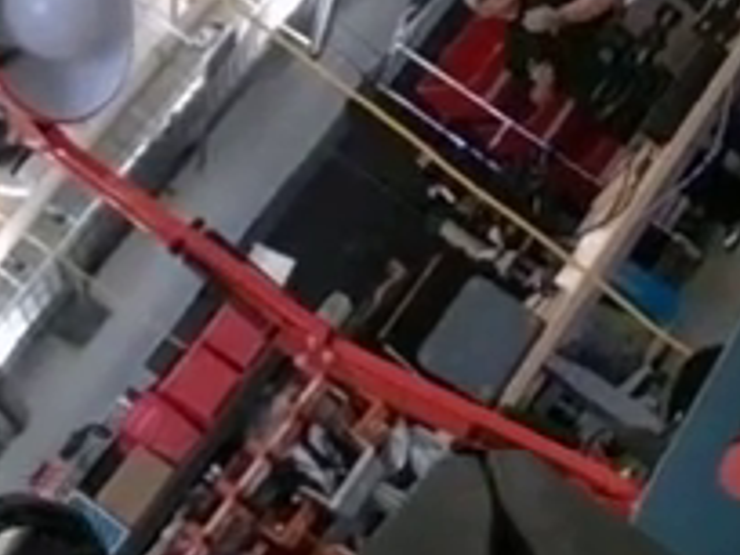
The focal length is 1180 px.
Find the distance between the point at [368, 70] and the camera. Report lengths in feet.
That's 15.6 ft.
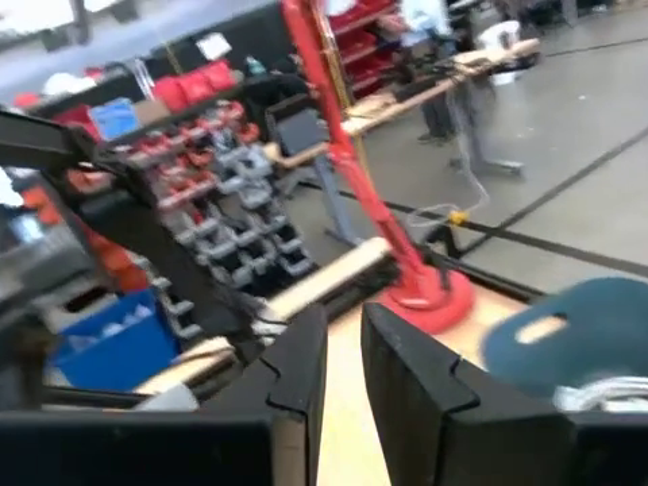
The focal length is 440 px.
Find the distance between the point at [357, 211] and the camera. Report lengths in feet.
That's 11.1 ft.
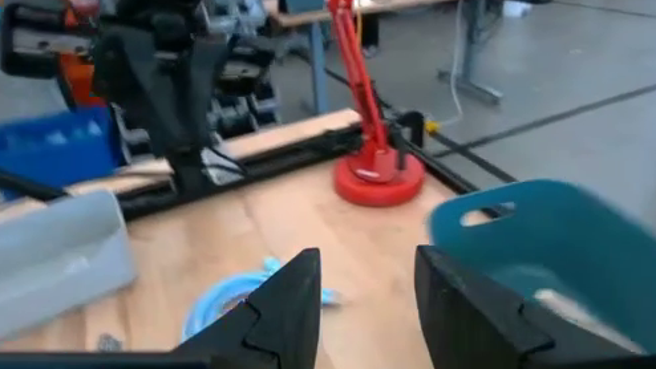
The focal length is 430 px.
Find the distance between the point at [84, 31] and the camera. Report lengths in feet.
That's 0.9 ft.
